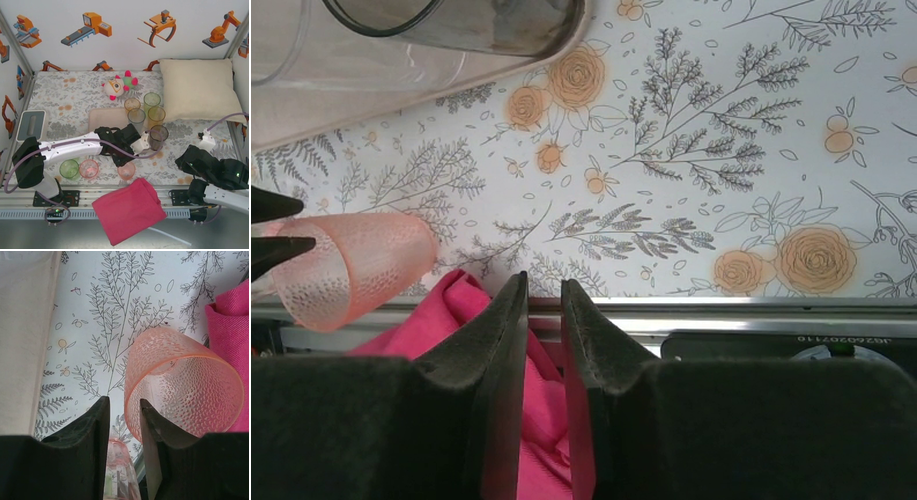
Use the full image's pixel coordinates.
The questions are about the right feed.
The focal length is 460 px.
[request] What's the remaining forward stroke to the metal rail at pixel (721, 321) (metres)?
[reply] Approximately 0.058 m.
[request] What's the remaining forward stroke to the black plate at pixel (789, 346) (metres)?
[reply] Approximately 0.036 m.
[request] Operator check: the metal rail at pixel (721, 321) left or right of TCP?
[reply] Right.
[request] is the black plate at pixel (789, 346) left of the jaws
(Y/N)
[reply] N.
